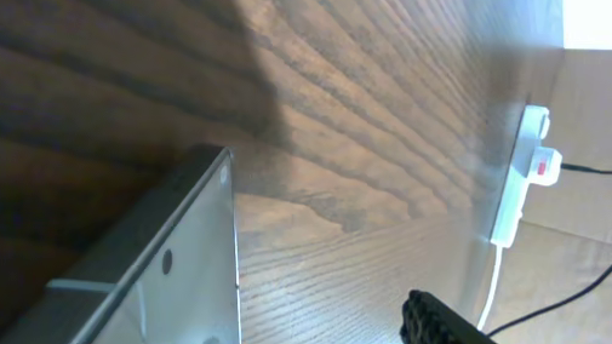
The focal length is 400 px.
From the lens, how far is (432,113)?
23.1 cm

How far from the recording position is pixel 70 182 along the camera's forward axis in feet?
0.228

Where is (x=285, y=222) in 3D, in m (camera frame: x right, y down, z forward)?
(-0.007, 0.017, 0.131)

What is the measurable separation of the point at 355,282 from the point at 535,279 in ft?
3.020

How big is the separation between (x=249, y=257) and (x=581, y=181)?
998 millimetres

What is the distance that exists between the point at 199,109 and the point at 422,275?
260mm

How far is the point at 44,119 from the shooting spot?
6.4 cm

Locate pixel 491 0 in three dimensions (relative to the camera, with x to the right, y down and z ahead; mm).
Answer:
(133, -123, 286)

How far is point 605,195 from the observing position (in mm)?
865

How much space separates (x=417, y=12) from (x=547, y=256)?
3.071 ft

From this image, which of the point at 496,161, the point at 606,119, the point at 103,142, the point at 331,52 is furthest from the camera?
the point at 606,119

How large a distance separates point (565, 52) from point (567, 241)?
1.430ft

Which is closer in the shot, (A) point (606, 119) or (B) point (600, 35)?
(B) point (600, 35)

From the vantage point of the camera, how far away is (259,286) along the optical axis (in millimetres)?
127

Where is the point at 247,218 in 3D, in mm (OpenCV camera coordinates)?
(-17, 14, 114)

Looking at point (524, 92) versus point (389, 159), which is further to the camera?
point (524, 92)

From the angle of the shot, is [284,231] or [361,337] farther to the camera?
[361,337]

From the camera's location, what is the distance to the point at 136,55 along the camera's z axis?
0.075 metres

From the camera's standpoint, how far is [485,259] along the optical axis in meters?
0.607

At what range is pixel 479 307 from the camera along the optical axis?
2.219ft

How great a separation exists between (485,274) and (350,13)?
61.9cm

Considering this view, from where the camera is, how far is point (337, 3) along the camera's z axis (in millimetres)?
127

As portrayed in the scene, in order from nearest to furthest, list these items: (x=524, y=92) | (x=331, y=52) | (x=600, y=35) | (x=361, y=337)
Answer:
(x=331, y=52) → (x=361, y=337) → (x=524, y=92) → (x=600, y=35)
